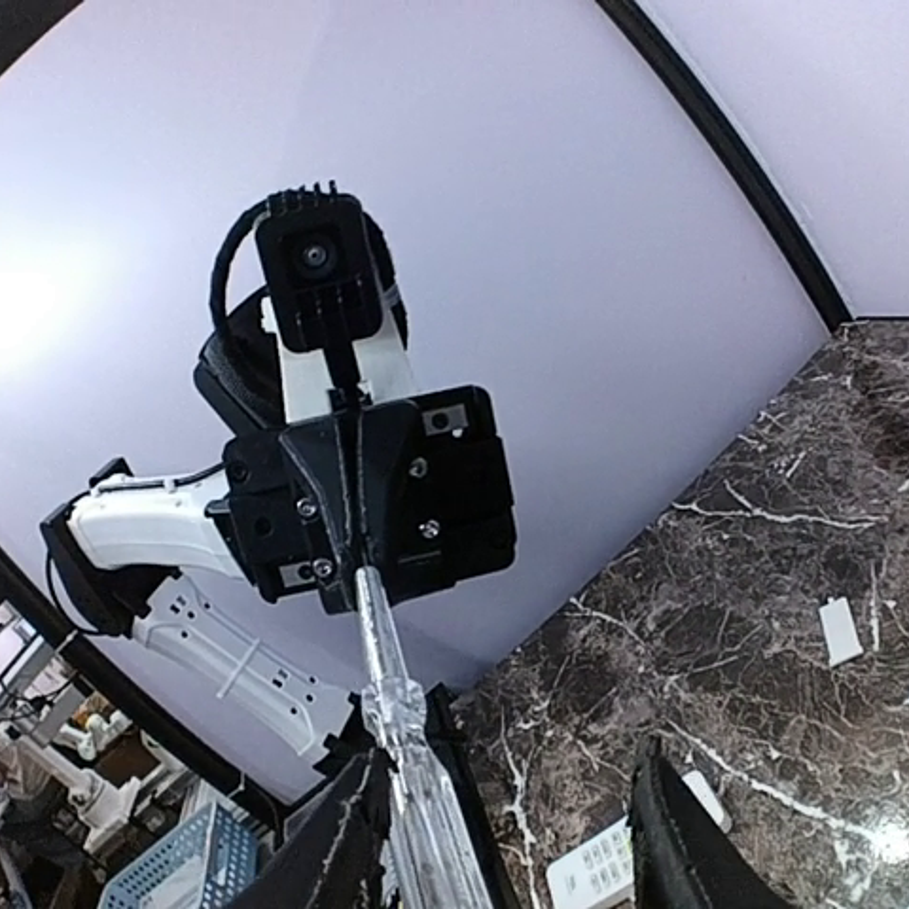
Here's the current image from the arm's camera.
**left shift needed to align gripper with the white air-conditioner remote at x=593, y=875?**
No.

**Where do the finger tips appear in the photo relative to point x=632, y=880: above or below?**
Above.

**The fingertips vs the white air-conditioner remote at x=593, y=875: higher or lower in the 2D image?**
Higher.

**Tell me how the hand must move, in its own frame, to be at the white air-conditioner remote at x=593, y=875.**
0.059 m right; 0.337 m down; 0.157 m forward.

